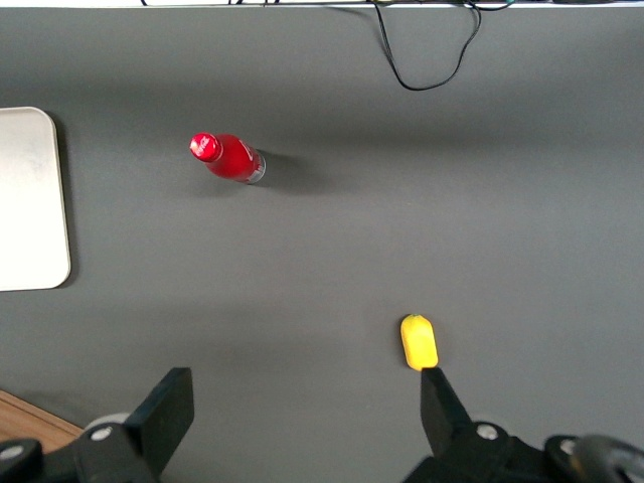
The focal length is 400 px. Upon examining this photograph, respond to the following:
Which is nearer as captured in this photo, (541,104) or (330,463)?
(541,104)

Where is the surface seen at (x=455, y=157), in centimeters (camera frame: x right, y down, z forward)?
(19.0, -12.2, 59.9)

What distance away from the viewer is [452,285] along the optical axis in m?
0.617

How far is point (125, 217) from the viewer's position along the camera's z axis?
61.2 centimetres

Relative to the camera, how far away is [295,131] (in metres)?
0.597

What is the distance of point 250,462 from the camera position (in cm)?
65.0

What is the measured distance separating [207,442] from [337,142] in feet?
1.712

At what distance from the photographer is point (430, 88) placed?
1.933 ft

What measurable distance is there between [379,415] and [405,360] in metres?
0.097

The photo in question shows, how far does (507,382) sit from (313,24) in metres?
0.620

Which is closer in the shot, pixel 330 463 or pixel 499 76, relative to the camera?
pixel 499 76

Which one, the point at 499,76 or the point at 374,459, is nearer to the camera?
the point at 499,76

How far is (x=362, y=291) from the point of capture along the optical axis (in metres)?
0.618

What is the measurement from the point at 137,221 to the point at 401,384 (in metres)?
0.482

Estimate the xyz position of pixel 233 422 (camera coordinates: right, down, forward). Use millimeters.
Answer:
(-151, 296, 645)

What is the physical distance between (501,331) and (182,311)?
1.632ft

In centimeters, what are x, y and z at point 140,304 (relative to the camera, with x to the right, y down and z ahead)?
(-29.2, 10.3, 62.4)

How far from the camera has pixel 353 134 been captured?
596mm

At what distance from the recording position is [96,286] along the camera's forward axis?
0.622 m

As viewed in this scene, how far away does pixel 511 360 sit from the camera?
2.058 ft

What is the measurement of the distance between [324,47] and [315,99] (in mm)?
74
